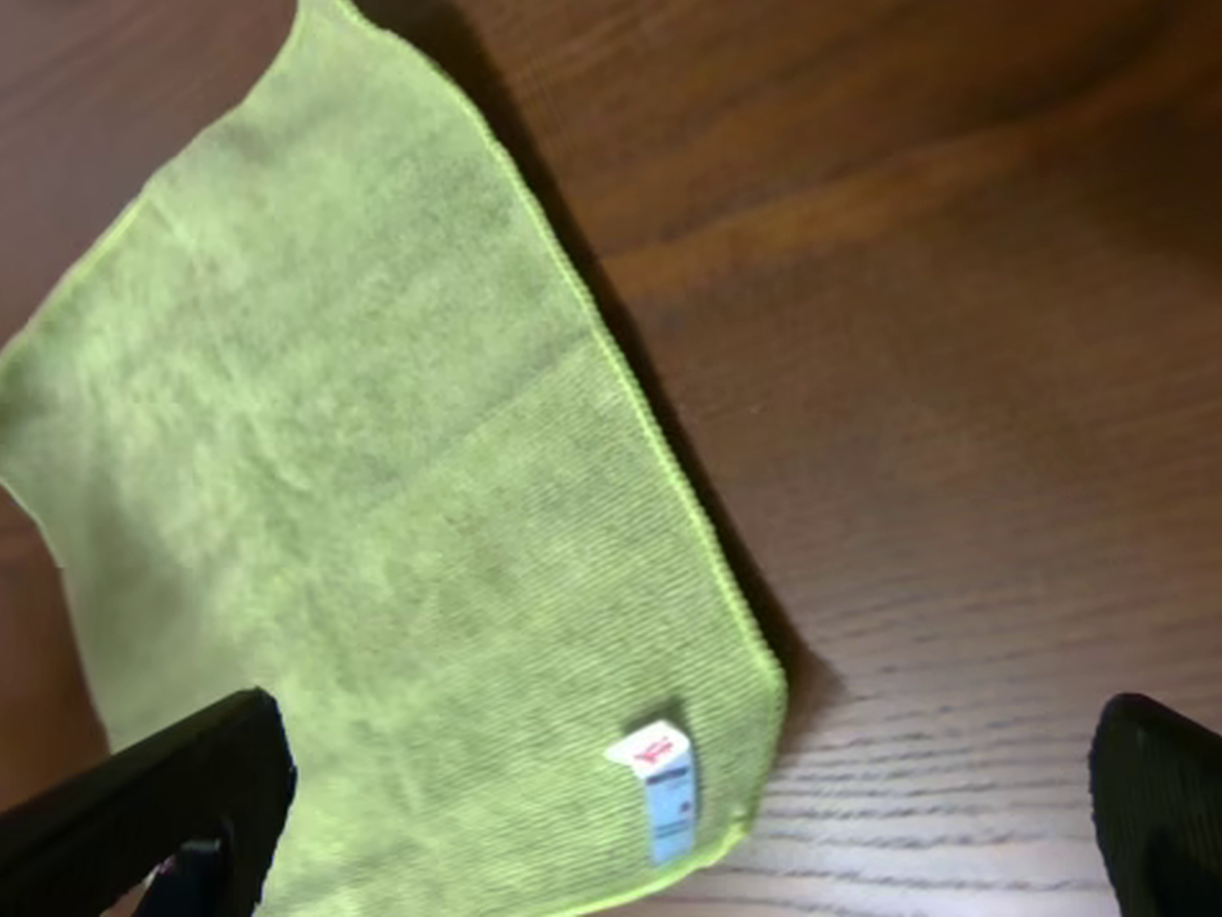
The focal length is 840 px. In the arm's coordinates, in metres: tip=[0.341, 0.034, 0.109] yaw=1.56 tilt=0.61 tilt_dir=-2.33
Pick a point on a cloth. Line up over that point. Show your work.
Cloth: pixel (306, 419)
Where the gripper would land: (905, 583)
Error right in the image ~ -0.211 m
Error up in the image ~ 0.040 m
Image right, in the arm's axes = (cos(yaw), sin(yaw)) = (cos(1.56), sin(1.56)) = (0.011, 1.000)
Image up, in the arm's axes = (-sin(yaw), cos(yaw)) = (-1.000, 0.011)
Move = error right * image right + error up * image up = -0.211 * (0.011, 1.000) + 0.040 * (-1.000, 0.011) = (-0.042, -0.211) m
New position = tip + move = (0.341, 0.034) + (-0.042, -0.211) = (0.299, -0.177) m
Distance to move = sqrt((-0.042)**2 + (-0.211)**2) = 0.215 m
Lined up before the move (within 0.02 m)? 0.215 >= 0.02, so no
